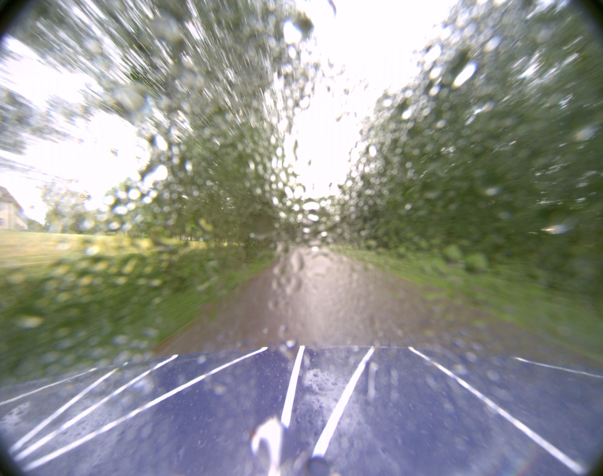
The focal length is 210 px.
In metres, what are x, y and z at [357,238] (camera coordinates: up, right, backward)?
(0.37, 10.52, -40.34)

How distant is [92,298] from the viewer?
16.1ft

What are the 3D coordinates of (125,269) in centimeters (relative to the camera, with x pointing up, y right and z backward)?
(-91, -550, -655)

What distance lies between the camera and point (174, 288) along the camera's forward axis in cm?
668

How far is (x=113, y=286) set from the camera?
19.5 ft

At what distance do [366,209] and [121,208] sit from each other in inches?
2482

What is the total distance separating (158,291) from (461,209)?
1565cm

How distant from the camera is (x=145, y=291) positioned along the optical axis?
6077 millimetres

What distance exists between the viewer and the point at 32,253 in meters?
12.1

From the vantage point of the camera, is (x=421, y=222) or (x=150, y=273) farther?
(x=421, y=222)

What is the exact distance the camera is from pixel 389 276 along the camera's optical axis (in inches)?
369

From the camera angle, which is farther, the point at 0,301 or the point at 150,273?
the point at 150,273

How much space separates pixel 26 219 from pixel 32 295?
114803 mm

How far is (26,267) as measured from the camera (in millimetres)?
8296

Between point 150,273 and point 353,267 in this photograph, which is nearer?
point 150,273

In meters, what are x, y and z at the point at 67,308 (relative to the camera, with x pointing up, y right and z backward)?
(-1.32, -4.57, -4.11)

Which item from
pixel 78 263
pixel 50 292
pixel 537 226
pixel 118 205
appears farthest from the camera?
pixel 118 205

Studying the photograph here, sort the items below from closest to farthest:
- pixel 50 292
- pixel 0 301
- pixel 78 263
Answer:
pixel 0 301
pixel 50 292
pixel 78 263

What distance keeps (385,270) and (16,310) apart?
1169cm

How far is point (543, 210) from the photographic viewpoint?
33.9 ft

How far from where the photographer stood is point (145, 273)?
6483mm

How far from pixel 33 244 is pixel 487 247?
29922 millimetres

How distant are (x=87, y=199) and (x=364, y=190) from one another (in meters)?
66.2
